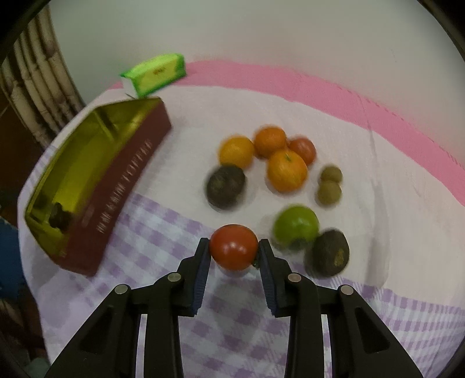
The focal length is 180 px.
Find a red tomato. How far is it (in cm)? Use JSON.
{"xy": [233, 243], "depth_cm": 10.5}
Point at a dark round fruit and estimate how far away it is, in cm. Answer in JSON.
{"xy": [225, 187], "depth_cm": 15.2}
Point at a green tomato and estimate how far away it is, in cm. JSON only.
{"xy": [298, 223], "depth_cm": 12.4}
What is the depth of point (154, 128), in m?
0.20
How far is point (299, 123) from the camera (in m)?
0.23
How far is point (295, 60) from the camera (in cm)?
30.2
